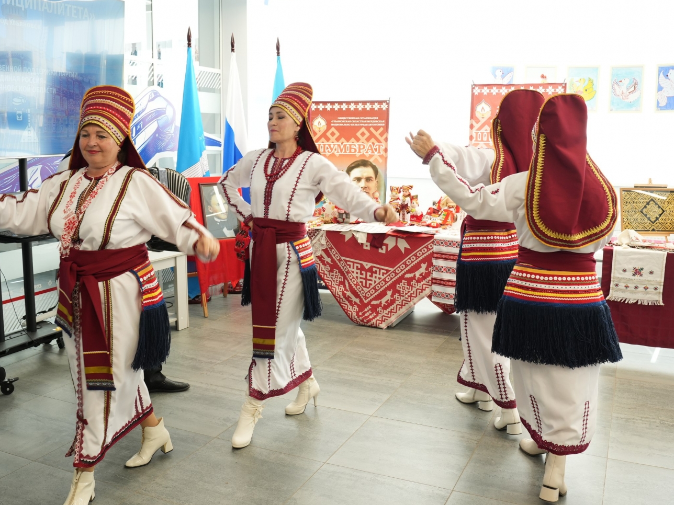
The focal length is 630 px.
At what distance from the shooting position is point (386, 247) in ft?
15.6

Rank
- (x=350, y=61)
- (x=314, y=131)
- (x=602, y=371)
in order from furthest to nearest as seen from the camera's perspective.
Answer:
(x=350, y=61) > (x=314, y=131) > (x=602, y=371)

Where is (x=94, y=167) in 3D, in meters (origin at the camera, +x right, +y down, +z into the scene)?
(-0.92, -0.32, 2.37)

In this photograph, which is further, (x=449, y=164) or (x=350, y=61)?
(x=350, y=61)

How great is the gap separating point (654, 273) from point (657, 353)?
2.66 ft

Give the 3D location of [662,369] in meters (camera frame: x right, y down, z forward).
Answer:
(2.08, 0.75, 4.05)

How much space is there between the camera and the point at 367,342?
4.55 m

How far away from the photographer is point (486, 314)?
3047mm

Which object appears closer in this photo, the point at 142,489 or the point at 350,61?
the point at 142,489

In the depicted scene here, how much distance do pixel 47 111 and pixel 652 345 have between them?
4077 mm

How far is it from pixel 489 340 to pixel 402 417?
616 millimetres

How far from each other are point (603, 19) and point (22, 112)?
555 cm

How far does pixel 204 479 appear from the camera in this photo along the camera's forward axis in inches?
103

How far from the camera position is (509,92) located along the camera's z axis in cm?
274

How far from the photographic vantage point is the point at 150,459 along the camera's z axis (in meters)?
2.76

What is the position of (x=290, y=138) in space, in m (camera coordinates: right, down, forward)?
(-0.22, -0.54, 2.97)

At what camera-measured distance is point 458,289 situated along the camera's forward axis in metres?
3.10

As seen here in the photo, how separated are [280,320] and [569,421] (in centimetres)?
133

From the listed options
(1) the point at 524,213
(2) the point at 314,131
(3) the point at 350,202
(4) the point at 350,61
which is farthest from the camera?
(4) the point at 350,61

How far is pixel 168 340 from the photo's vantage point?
8.29ft

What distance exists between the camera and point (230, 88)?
6201mm

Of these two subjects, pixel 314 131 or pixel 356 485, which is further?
pixel 314 131

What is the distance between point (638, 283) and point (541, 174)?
83.7 inches
